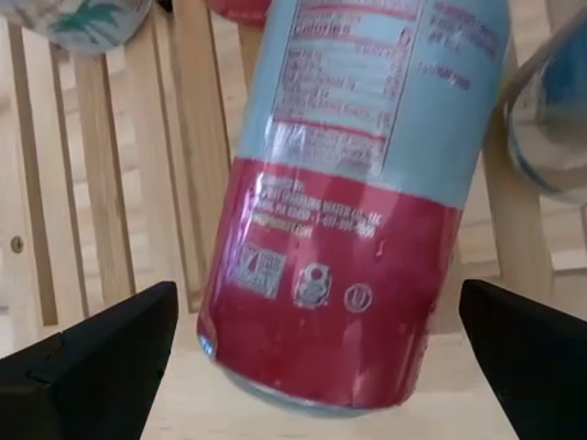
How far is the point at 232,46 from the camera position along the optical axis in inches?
6.42

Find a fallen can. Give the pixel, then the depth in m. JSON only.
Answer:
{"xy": [359, 184], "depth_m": 0.083}

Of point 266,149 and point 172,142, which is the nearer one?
point 266,149

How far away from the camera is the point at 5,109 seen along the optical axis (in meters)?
0.20

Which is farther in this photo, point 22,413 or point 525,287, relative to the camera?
point 525,287

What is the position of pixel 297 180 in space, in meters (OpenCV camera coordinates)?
(0.001, -0.008, 0.085)

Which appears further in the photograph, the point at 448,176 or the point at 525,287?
the point at 525,287

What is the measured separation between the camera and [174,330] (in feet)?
0.33

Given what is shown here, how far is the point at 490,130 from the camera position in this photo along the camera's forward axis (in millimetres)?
138

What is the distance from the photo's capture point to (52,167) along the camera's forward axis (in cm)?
18.7

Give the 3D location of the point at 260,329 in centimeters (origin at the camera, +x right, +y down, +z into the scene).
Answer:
(-0.7, 2.3, 8.5)

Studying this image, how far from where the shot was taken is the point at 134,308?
84 millimetres

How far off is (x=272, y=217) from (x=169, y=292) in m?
0.03

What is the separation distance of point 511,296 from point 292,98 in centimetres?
6.5

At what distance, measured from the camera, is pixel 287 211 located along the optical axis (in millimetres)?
84

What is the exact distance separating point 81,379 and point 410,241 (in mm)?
65

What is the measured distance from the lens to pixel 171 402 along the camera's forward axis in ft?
1.17

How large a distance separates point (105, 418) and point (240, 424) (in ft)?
0.99
